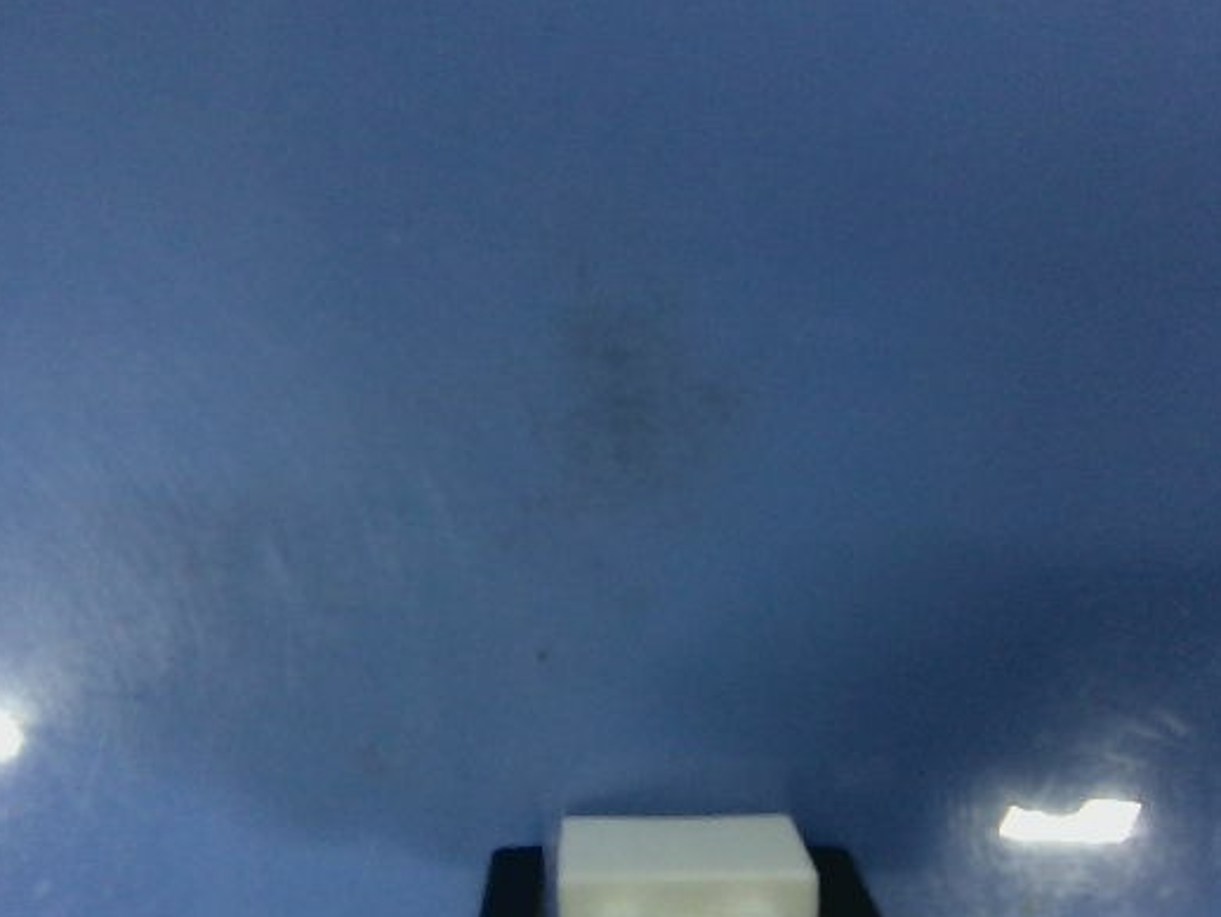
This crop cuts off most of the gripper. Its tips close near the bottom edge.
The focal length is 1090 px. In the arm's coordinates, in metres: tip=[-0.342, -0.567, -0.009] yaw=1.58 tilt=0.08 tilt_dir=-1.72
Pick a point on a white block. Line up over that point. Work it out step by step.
White block: pixel (687, 913)
Where the gripper would land: (680, 903)
Error right in the picture ≈ 0.002 m
Error up in the picture ≈ 0.008 m
Picture right, in the arm's axes = (cos(yaw), sin(yaw)) = (cos(1.58), sin(1.58)) = (-0.009, 1.000)
Picture up, in the arm's axes = (-sin(yaw), cos(yaw)) = (-1.000, -0.009)
Move = error right × picture right + error up × picture up = 0.002 × (-0.009, 1.000) + 0.008 × (-1.000, -0.009) = (-0.008, 0.002) m
Target = tip + move = (-0.342, -0.567) + (-0.008, 0.002) = (-0.350, -0.565) m
Length of the move = √((-0.008)² + 0.002²) = 0.008 m
Lined up to begin with (within 0.02 m)? 0.008 < 0.02, so yes
